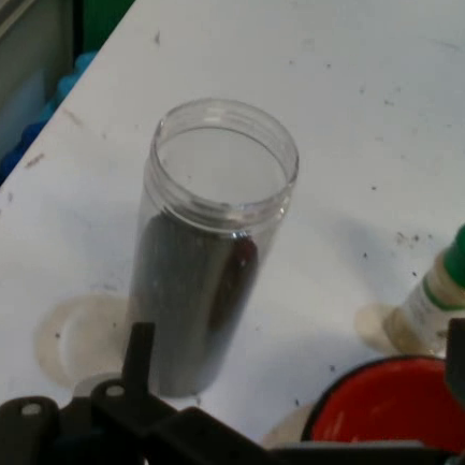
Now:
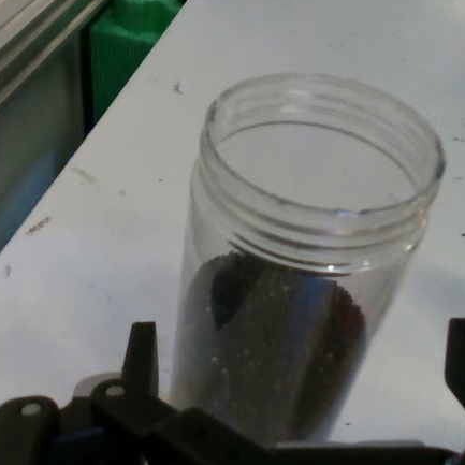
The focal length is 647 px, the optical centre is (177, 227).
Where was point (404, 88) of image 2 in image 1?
[352, 52]
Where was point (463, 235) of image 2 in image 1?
[372, 188]
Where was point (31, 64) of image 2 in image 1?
[28, 0]
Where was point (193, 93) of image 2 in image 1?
[170, 46]
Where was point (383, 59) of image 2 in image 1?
[339, 21]
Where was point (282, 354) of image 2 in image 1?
[197, 281]
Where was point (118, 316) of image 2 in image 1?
[97, 240]
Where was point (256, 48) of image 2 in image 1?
[229, 4]
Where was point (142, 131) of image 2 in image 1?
[123, 80]
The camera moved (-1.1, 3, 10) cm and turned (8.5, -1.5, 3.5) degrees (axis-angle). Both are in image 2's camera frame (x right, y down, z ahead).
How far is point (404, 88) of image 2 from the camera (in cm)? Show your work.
Match in image 1: (352, 52)
Lens distortion: small
Without the rotation = (352, 52) rotated by (-8.5, 1.5, -3.5) degrees = (357, 140)
Shift in y = 140 - 88 = 52 px
Pixels from centre = 140 - 227 = -87 px
Depth = (focal length × move down - pixels from centre × move ahead) / shift = (647 × 3 - (-87) × 10) / 52 = (1941 - (-870)) / 52 = 2811 / 52 = 54.1 cm
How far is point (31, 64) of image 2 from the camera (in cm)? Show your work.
Match in image 1: (28, 0)
Lens distortion: small
Without the rotation = (28, 0) rotated by (-8.5, 1.5, -3.5) degrees = (41, 113)
Shift in y = 113 - 64 = 49 px
Pixels from centre = 113 - 227 = -114 px
Depth = (focal length × move down - pixels from centre × move ahead) / shift = (647 × 3 - (-114) × 10) / 49 = (1941 - (-1140)) / 49 = 3081 / 49 = 62.9 cm
